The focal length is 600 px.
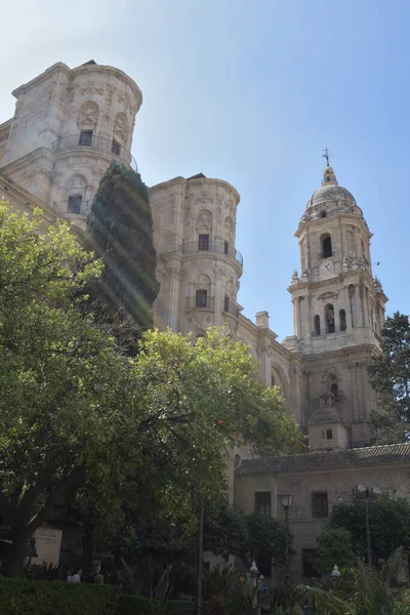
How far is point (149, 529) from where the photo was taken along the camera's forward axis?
18547 millimetres

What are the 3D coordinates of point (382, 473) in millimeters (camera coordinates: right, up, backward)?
(7485, -6968, -25094)

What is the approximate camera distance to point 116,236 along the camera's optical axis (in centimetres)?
2461

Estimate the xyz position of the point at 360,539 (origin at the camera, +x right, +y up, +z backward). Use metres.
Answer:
(5.78, -8.65, -22.20)

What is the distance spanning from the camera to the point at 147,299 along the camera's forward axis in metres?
24.6

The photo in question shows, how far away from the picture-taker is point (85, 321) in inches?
444

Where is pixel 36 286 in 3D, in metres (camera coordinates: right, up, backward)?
(-3.04, 0.38, -10.76)

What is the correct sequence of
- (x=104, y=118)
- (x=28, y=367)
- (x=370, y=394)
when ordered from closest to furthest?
(x=28, y=367) → (x=104, y=118) → (x=370, y=394)

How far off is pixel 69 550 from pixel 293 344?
3137 centimetres

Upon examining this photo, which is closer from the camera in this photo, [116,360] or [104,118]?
[116,360]

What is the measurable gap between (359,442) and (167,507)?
30577 millimetres

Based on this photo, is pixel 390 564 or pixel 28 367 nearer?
pixel 28 367

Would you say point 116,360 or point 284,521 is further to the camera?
point 284,521

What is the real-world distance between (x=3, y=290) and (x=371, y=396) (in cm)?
3676

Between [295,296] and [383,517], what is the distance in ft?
98.7

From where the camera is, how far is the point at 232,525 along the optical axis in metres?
22.5

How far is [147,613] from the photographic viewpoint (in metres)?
11.2

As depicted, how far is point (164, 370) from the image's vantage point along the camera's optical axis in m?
13.5

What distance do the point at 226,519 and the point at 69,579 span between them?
10.6m

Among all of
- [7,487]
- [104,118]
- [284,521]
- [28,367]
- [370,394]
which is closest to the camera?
[28,367]

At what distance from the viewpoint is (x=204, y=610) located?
43.7 feet

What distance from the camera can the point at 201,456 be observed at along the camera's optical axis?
1266 centimetres

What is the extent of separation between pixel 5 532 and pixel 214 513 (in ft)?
19.5
